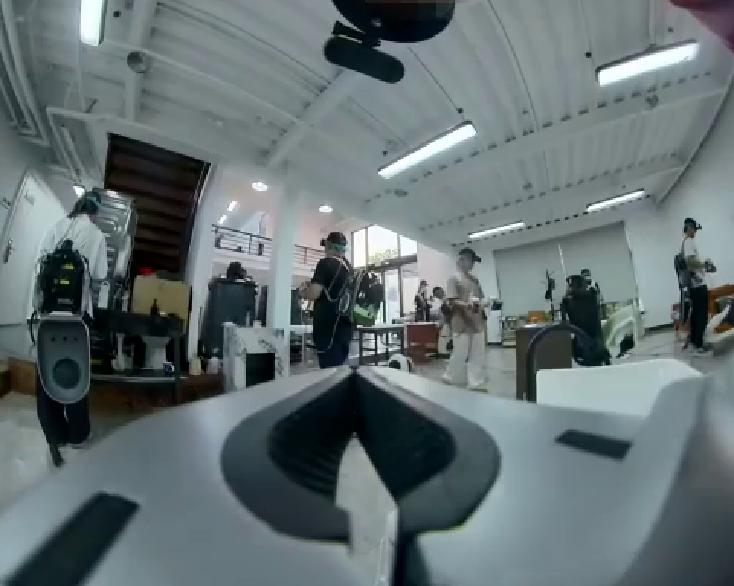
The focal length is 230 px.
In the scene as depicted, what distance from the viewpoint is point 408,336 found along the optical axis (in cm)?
455.3

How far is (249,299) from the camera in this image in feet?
7.985

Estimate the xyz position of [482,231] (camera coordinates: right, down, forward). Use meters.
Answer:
(2.331, -1.179, 4.212)

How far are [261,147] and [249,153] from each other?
0.167 m

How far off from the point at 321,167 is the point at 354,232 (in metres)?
2.801

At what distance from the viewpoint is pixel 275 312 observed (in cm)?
238.5

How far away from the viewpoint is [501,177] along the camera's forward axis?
2907 millimetres

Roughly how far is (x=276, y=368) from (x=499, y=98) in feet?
10.688

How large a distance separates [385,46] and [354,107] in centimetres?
75.8

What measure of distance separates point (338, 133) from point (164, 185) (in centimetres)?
228.6

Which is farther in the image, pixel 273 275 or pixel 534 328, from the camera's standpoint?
pixel 273 275

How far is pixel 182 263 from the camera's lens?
2649 millimetres

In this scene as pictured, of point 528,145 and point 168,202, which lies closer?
point 528,145

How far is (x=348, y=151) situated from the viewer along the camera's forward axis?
2270 millimetres

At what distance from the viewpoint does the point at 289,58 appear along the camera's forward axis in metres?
1.169

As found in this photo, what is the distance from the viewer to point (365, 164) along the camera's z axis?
262.3 cm

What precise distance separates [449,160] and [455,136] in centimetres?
88.8

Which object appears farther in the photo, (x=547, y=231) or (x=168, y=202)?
(x=547, y=231)

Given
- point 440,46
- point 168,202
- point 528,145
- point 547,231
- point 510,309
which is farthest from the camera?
point 510,309

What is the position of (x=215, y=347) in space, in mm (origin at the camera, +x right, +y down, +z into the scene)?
(-1554, 608, 2146)

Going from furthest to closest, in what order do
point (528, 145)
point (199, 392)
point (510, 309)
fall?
1. point (510, 309)
2. point (528, 145)
3. point (199, 392)

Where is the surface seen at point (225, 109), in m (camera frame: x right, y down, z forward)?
(-1.376, -1.720, 1.547)

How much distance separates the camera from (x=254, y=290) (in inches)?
97.45
